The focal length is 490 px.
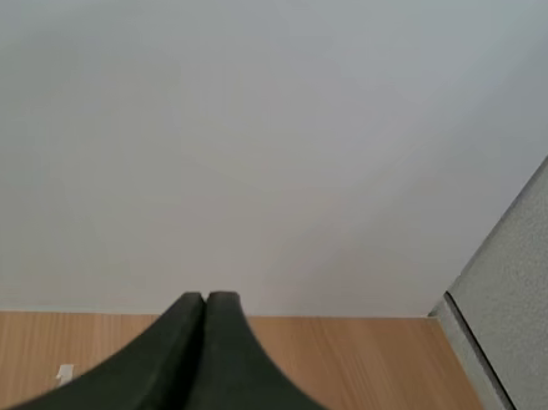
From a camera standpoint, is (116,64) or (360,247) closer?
(116,64)

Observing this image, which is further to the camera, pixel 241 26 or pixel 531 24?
pixel 531 24

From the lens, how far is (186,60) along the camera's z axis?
33.0 centimetres

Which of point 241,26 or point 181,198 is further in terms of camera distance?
point 181,198

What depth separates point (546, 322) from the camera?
1.564 feet

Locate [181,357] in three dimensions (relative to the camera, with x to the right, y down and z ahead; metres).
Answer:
(-0.016, 0.026, 0.083)

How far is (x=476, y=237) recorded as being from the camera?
0.54m

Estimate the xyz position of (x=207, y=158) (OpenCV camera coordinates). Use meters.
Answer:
(-0.054, -0.038, 0.394)

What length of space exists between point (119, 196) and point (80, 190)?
0.03m

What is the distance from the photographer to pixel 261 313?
0.56 metres

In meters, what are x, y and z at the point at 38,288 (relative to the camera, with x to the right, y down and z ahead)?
(-0.228, 0.081, 0.465)

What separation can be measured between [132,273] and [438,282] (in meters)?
0.35

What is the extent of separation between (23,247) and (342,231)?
0.976 ft

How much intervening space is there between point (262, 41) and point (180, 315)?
26.9 cm

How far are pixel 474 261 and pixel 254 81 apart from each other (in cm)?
36.1

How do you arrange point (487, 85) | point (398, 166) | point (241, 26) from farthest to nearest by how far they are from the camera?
1. point (398, 166)
2. point (487, 85)
3. point (241, 26)

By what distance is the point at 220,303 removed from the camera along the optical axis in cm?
11.2

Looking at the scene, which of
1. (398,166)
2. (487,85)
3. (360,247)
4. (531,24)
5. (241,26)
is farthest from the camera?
(360,247)

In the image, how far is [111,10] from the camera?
0.30 meters

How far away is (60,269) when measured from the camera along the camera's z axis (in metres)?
0.45

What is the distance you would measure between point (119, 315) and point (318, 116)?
0.30m

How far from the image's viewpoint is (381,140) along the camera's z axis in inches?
16.39

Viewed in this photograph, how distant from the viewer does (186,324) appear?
0.10 m
